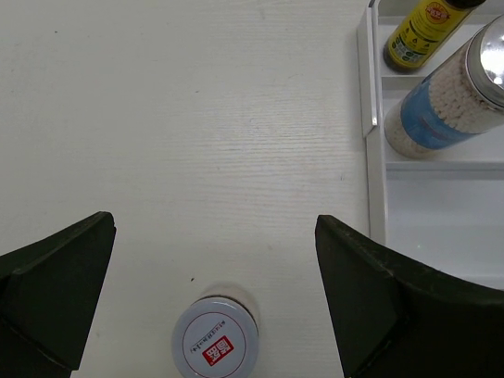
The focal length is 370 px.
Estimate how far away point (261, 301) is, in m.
0.344
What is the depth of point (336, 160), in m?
0.360
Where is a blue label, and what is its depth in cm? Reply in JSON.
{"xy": [424, 127], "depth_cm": 28.1}
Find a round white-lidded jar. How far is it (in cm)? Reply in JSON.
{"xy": [215, 342], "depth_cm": 25.0}
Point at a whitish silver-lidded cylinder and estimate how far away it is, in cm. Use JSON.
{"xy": [476, 92], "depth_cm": 21.5}
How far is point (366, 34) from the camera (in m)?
0.342
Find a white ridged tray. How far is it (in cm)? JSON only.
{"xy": [453, 210], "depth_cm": 33.8}
